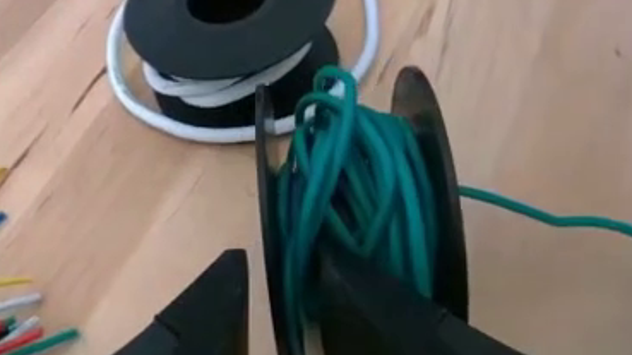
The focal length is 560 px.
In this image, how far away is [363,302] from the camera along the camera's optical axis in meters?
0.081

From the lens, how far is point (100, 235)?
16.7cm

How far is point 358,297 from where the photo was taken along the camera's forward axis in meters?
0.083

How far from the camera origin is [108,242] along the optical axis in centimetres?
16.5

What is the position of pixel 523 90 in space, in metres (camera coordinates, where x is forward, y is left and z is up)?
(0.191, -0.066, 0.028)

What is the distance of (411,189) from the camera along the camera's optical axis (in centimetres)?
10.5

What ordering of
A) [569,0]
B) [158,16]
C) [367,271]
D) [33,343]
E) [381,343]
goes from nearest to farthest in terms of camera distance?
[381,343], [367,271], [33,343], [158,16], [569,0]

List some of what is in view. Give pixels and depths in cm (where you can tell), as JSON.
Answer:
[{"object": "green wire", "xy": [367, 201]}, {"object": "black spool", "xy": [432, 192], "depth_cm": 10.9}]

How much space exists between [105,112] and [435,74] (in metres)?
0.117

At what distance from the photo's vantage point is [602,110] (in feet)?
0.607

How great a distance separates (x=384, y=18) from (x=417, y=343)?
16.4 centimetres

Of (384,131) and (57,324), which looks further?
(57,324)

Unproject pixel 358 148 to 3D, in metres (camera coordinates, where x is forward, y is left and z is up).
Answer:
(0.112, -0.008, 0.006)

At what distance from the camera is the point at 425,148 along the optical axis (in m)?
0.113

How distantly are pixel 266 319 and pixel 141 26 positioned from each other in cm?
9.7

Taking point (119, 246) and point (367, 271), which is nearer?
point (367, 271)

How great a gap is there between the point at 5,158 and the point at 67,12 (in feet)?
0.251

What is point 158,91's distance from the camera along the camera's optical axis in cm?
18.2
